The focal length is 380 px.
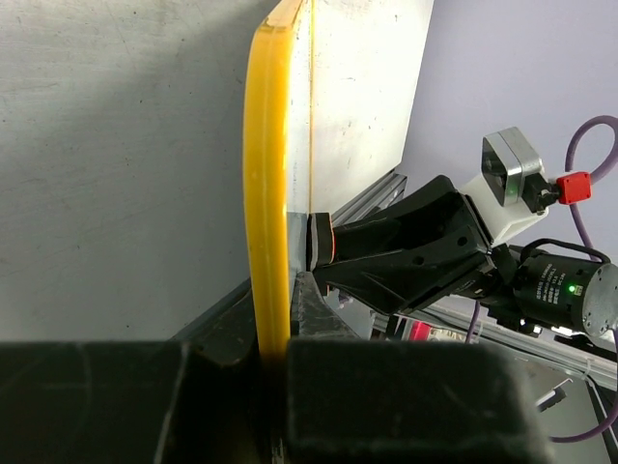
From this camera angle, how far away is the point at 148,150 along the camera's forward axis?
188mm

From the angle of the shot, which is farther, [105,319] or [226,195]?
[226,195]

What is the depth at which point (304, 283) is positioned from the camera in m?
0.12

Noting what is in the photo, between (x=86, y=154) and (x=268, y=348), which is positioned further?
(x=86, y=154)

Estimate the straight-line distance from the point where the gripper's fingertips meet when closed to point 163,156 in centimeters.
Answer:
10.2

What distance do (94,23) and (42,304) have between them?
117 millimetres

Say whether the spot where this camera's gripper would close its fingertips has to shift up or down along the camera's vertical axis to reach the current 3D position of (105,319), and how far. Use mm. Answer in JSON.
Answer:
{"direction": "down", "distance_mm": 26}

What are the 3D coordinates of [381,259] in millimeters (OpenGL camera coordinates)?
(61, -18, -290)

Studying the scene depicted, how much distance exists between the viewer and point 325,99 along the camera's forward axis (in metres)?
0.36

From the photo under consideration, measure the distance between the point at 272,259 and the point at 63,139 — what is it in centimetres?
13.0

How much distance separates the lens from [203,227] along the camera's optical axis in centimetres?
24.5

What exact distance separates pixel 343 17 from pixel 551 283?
0.28 metres

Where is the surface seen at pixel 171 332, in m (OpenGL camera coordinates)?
(-0.085, -0.063, -0.246)

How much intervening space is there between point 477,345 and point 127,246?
0.19 m

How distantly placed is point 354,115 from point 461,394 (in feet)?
1.44

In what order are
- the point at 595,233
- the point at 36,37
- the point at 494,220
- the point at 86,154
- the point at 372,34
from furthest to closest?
the point at 595,233
the point at 372,34
the point at 494,220
the point at 86,154
the point at 36,37

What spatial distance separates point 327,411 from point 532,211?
0.922 feet

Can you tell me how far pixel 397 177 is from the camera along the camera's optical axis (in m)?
0.79

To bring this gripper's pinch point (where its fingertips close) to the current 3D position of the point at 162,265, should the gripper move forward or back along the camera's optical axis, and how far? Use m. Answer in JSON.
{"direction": "forward", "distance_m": 0.071}

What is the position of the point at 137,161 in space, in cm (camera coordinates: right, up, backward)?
(-8.0, 3.6, -18.5)

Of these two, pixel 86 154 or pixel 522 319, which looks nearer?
pixel 86 154

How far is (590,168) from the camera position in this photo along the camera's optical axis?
65.8cm

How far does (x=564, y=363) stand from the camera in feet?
2.56

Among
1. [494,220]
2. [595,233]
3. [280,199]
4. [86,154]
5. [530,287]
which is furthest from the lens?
[595,233]

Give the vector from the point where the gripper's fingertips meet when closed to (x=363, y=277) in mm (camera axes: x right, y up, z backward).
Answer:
(54, -17, -151)

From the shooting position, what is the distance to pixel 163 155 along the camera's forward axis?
19.8 centimetres

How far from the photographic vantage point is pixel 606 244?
2.258 feet
